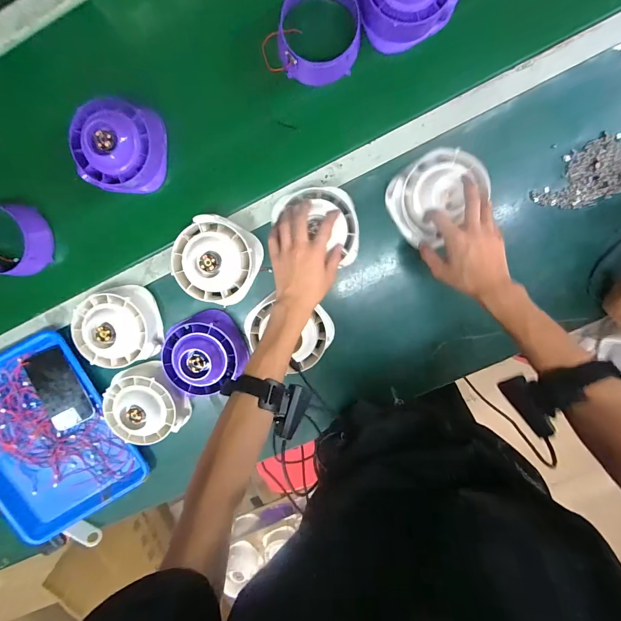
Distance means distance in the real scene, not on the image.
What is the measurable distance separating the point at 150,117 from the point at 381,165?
374 millimetres

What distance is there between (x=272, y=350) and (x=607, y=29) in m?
0.688

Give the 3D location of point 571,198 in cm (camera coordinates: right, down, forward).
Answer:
(41.7, -18.1, 54.3)

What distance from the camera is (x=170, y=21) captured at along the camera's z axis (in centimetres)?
60.7

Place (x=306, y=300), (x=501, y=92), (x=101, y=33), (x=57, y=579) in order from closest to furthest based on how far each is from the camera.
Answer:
(x=306, y=300), (x=501, y=92), (x=101, y=33), (x=57, y=579)

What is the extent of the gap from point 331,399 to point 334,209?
322 mm

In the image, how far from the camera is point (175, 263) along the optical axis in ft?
1.693

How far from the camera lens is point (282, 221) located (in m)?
0.475

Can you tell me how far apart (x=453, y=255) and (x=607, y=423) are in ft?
0.766

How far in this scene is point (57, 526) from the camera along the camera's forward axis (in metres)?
0.616

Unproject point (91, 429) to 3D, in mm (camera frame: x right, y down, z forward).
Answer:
(-413, 223, 610)

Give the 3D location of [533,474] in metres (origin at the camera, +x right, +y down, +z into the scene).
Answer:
(0.292, 0.214, 0.458)

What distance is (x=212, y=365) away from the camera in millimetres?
545

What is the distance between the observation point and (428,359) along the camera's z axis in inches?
22.71

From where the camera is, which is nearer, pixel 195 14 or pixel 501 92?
pixel 501 92

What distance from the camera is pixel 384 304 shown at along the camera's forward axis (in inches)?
22.74

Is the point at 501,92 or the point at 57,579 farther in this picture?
the point at 57,579

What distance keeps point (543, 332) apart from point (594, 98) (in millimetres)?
422

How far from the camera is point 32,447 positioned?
590 millimetres

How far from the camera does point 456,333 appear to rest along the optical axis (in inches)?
22.22

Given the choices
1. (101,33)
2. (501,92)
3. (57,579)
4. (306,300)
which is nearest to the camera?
(306,300)

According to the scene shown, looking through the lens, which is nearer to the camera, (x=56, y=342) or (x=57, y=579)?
(x=56, y=342)

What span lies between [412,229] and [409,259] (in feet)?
0.206
